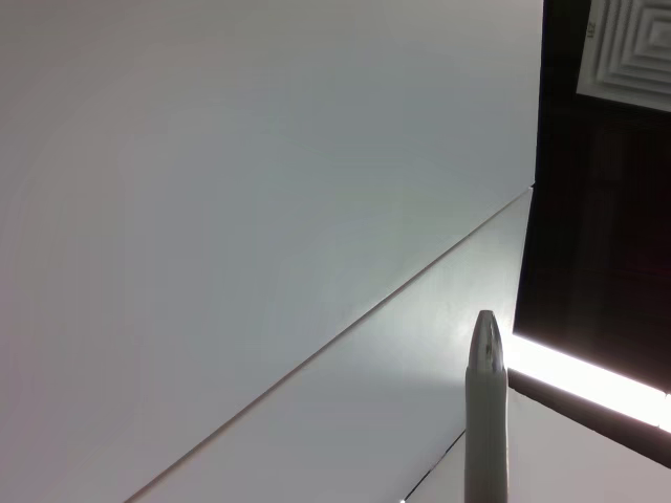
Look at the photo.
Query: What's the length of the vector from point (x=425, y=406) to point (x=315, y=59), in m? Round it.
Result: 0.56
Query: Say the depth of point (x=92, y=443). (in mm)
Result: 467
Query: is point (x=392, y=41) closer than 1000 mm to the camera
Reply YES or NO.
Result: YES
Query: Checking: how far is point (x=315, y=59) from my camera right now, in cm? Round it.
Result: 52
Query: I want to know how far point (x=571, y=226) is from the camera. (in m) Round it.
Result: 2.56
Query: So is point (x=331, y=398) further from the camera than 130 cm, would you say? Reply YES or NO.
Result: NO
